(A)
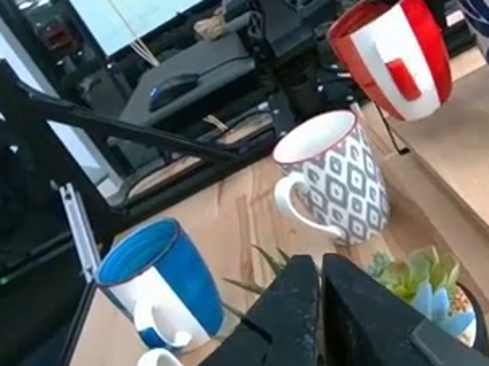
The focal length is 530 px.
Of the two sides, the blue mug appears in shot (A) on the left.
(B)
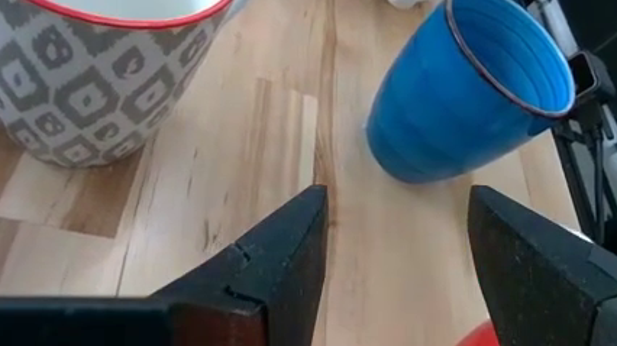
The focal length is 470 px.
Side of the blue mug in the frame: right.
